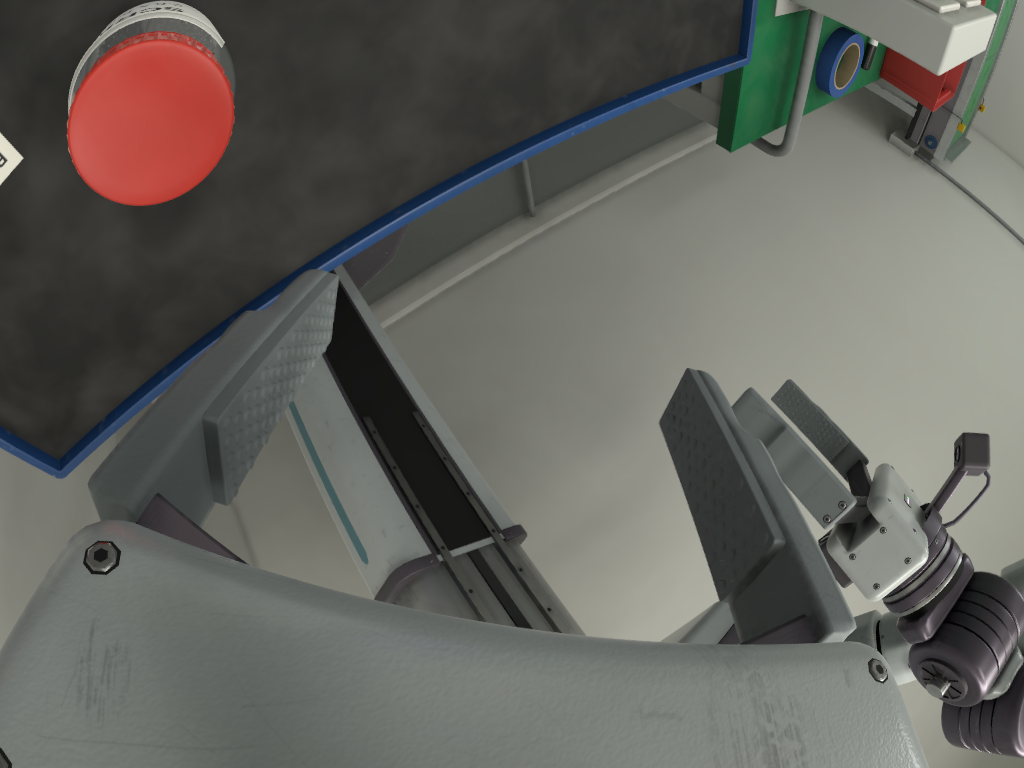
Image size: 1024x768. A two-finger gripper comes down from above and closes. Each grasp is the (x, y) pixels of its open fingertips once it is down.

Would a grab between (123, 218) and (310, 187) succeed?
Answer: No

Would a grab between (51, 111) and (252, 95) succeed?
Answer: Yes

